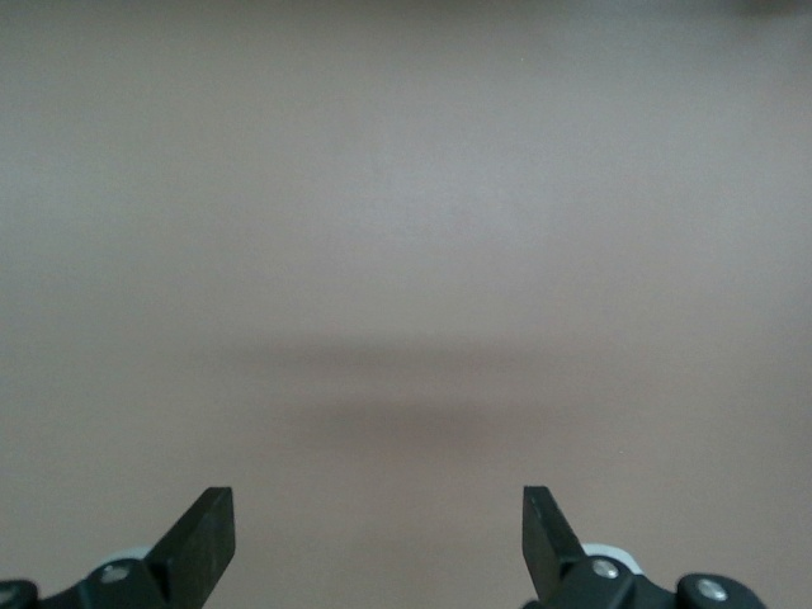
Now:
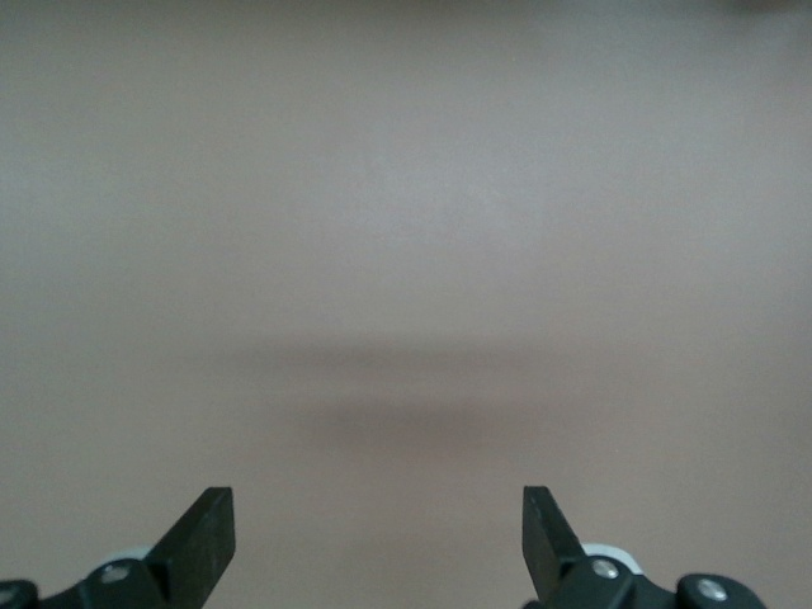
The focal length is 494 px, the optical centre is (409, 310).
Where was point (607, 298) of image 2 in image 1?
[611, 300]
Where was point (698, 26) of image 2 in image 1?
[707, 27]
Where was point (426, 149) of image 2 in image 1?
[432, 147]
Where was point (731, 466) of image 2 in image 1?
[732, 468]
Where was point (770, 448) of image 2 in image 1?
[771, 450]
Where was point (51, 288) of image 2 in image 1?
[50, 285]
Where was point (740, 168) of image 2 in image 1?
[746, 170]
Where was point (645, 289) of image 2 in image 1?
[649, 291]
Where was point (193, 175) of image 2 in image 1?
[196, 172]
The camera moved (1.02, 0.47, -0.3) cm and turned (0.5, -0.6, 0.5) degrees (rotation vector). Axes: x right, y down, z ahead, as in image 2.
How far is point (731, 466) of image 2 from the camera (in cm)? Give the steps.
Match in image 1: (732, 468)
Lens distortion: small
Corrected for the turn = (732, 468) rotated by (-0.5, 0.6, -0.5) degrees = (742, 471)
Parallax in x = 742 − 731 = 11 px
Pixels from centre = 742 − 409 = 333 px
Depth = (focal length × move right − pixels from centre × move ahead) ÷ parallax = (494 × 1.02 − 333 × (-0.3)) ÷ 11 = (503.88 − (-99.9)) ÷ 11 = 603.78 ÷ 11 = 54.9 cm
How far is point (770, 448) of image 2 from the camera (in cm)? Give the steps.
Match in image 1: (771, 450)
Lens distortion: small
Corrected for the turn = (771, 450) rotated by (-0.5, 0.6, -0.5) degrees = (781, 453)
Parallax in x = 781 − 770 = 11 px
Pixels from centre = 781 − 409 = 372 px
Depth = (focal length × move right − pixels from centre × move ahead) ÷ parallax = (494 × 1.02 − 372 × (-0.3)) ÷ 11 = (503.88 − (-111.6)) ÷ 11 = 615.48 ÷ 11 = 56.0 cm
